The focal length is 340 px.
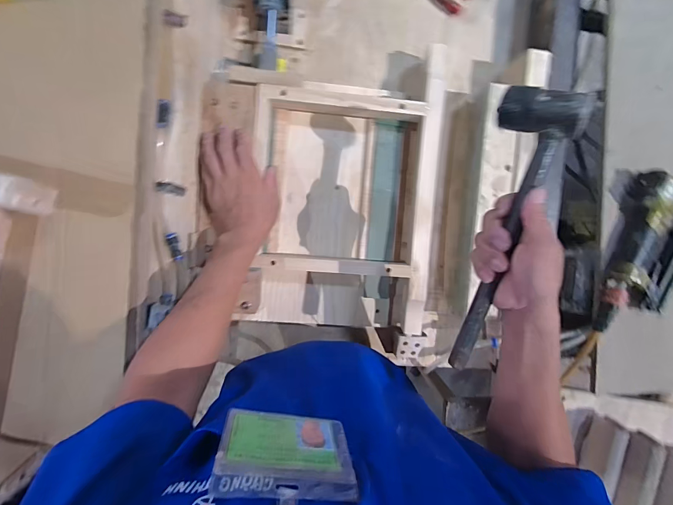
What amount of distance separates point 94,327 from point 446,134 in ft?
2.074

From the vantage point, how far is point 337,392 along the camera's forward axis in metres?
0.375

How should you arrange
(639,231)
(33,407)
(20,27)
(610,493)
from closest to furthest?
(20,27), (33,407), (639,231), (610,493)

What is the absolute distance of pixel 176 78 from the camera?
49.3 cm

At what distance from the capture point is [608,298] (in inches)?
20.65

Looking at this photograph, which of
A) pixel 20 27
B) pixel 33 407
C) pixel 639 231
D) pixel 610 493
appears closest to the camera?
pixel 20 27

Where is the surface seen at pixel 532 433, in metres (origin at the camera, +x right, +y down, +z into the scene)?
(0.220, 0.203, 0.374)

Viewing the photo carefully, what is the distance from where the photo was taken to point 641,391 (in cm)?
59.2

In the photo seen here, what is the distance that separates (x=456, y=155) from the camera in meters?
0.628

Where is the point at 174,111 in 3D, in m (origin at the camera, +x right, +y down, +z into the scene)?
(-0.238, -0.208, 0.499)

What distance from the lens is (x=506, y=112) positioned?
0.358 metres

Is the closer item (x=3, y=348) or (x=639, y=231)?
(x=3, y=348)

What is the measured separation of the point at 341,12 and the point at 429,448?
0.678 meters

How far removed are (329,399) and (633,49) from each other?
671 mm

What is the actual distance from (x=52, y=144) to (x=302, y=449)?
0.444 metres

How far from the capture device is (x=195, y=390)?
386 mm

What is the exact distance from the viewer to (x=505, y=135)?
1.794 ft

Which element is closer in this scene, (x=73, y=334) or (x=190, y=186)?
(x=73, y=334)

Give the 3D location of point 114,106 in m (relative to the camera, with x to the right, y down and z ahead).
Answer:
(-0.273, -0.180, 0.417)

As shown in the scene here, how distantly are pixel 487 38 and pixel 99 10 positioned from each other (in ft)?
2.009

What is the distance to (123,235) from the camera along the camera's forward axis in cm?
43.0

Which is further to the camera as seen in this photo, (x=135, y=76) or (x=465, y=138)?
(x=465, y=138)

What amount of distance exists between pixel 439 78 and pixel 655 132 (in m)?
0.349
